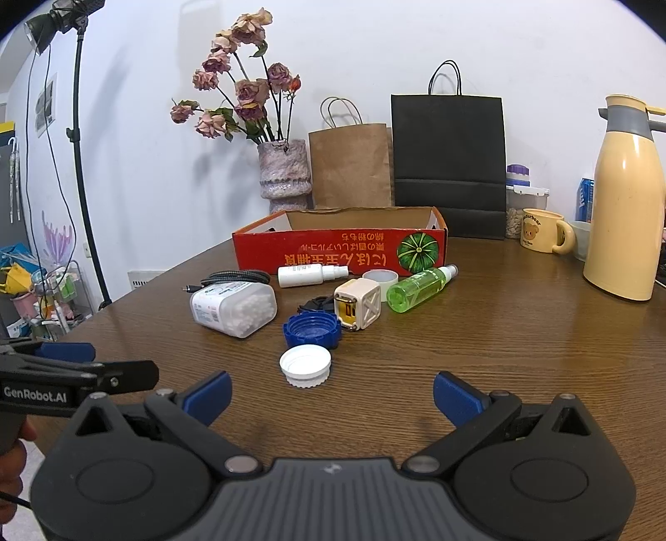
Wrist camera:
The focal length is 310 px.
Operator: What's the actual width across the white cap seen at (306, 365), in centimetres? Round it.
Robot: It's about 4 centimetres across.
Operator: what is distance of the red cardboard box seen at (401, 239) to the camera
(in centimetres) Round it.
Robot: The red cardboard box seen at (401, 239) sits about 41 centimetres away.
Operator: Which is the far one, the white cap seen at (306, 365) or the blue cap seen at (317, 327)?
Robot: That would be the blue cap.
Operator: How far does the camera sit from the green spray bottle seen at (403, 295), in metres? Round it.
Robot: Looks like 0.33 metres.
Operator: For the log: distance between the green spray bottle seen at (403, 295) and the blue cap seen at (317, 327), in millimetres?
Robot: Somewhere around 101 millimetres.
